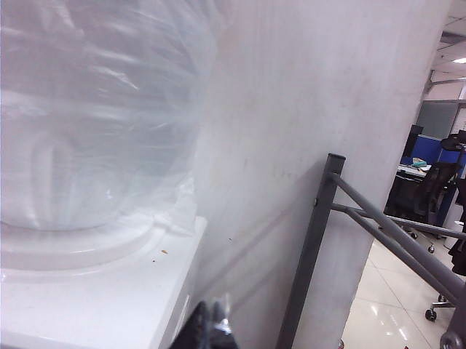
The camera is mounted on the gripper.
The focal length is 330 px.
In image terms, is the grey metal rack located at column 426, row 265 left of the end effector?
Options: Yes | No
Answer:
No
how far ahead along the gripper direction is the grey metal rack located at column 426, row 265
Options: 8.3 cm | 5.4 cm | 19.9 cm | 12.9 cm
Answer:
8.3 cm
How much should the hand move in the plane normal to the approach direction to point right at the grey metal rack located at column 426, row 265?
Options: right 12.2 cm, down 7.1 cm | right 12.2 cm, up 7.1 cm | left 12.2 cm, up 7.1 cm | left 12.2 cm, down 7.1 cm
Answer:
right 12.2 cm, down 7.1 cm
